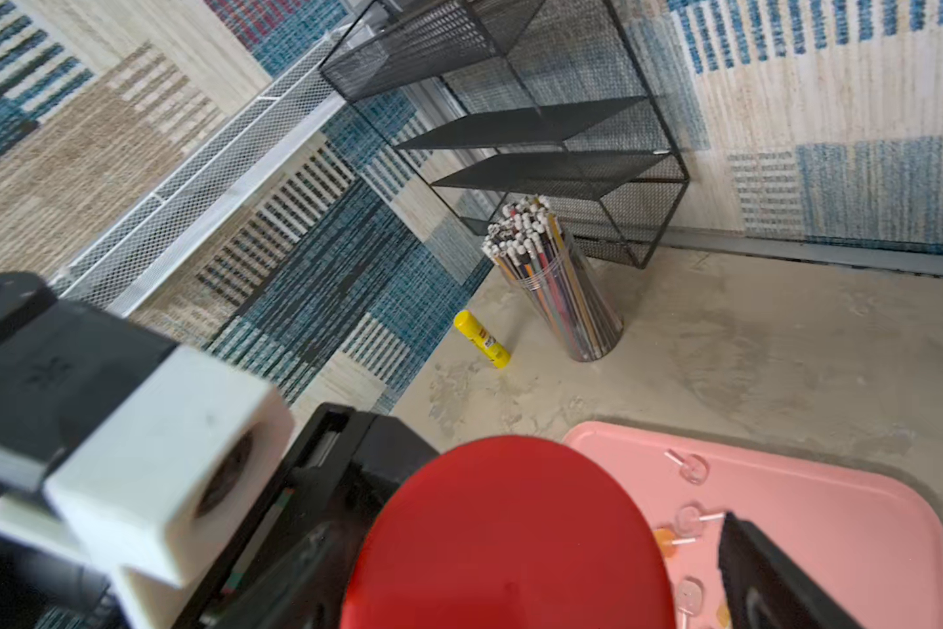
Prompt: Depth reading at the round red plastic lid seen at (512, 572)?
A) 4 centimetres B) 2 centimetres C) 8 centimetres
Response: C)

